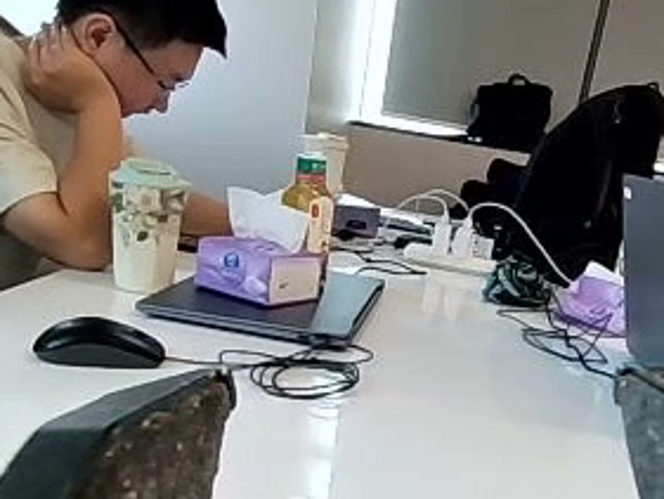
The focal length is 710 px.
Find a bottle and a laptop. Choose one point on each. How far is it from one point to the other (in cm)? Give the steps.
Bottle: at (317, 240), depth: about 92.6 cm
Laptop: at (327, 322), depth: about 81.1 cm
Difference in the image plane: about 11.3 cm
Depth difference = 92.6 - 81.1 = 11.5 cm
Total distance = sqrt(difference in the image plane^2 + depth difference^2) = sqrt(11.3^2 + 11.5^2) = 16.1 cm
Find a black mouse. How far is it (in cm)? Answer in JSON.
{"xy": [86, 341], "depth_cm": 62.9}
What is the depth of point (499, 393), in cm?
73.2
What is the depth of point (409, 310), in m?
0.97
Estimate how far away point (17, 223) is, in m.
0.90
